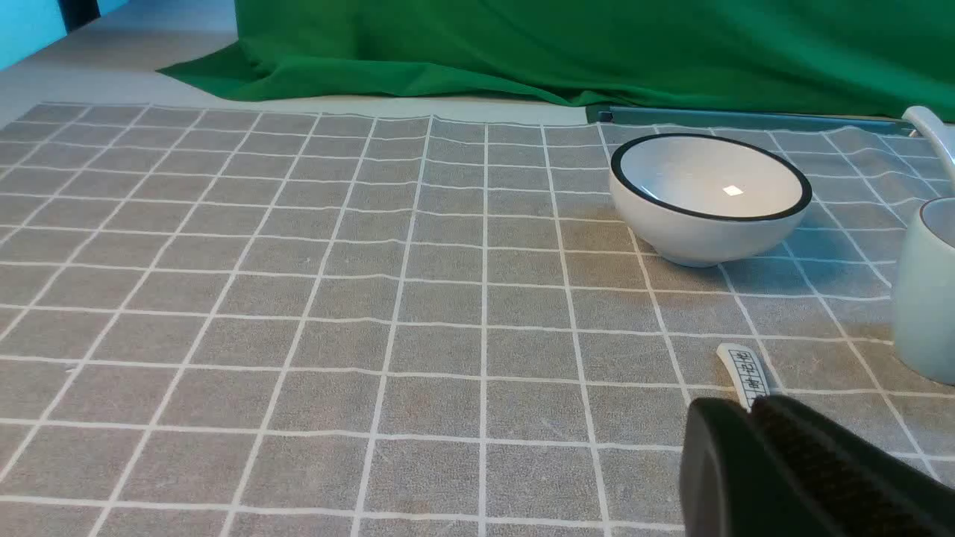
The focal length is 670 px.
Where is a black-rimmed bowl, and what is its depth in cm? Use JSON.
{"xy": [709, 196], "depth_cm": 43.9}
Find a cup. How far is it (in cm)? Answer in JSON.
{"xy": [928, 298], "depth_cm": 31.7}
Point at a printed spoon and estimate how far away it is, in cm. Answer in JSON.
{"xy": [745, 369], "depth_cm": 32.9}
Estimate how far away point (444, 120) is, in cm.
60.0
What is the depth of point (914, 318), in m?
0.331
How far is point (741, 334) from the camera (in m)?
0.367
